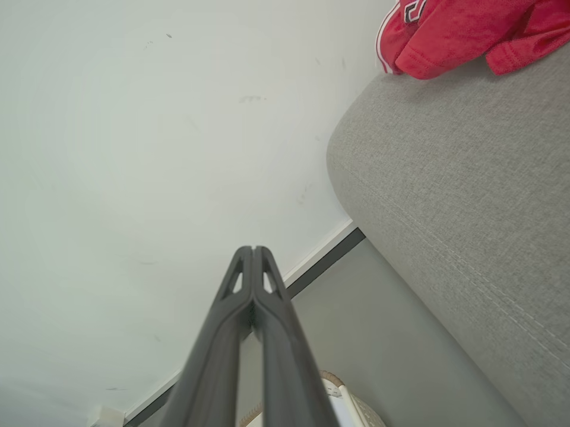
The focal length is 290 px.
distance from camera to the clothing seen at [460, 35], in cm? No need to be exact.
Estimated at 24 cm.

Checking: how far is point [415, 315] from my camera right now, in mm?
It's roughly 544 mm from the lens.

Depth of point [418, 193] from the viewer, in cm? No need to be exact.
27 cm, roughly.

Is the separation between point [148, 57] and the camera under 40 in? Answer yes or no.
yes

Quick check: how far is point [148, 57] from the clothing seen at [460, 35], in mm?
That's roughly 450 mm.

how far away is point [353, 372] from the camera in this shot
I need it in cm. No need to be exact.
55 cm.

